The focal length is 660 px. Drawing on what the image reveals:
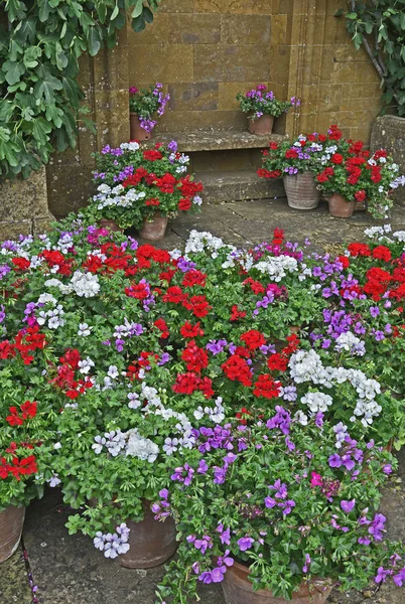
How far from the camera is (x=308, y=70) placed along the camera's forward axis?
5840 mm

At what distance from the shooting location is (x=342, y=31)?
5840 millimetres

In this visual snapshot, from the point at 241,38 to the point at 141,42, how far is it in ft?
3.15

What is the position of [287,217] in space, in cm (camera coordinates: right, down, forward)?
(70, -70, 546)

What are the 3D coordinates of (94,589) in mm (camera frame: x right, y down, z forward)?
(-358, 951, 2182)

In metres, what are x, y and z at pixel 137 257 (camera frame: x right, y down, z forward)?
(-0.32, -0.22, 3.26)

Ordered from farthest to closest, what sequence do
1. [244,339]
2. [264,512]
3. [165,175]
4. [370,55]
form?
[370,55], [165,175], [244,339], [264,512]

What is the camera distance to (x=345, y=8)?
5766 mm

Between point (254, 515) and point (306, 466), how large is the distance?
0.92 ft

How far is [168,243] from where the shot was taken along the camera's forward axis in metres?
4.71

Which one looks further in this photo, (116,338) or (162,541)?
(116,338)

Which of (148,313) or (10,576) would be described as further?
(148,313)

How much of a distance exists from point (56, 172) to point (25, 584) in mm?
3449

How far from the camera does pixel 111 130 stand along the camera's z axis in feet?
16.5

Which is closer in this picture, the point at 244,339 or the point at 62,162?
the point at 244,339

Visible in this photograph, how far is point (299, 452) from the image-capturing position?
2166 mm

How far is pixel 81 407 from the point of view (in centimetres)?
233

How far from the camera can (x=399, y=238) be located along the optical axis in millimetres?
3568

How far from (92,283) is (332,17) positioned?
13.7ft

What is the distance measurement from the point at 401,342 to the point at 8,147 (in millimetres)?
2630

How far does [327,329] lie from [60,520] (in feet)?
4.63

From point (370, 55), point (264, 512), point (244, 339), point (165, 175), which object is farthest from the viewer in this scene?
point (370, 55)

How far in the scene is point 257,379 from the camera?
2.56m
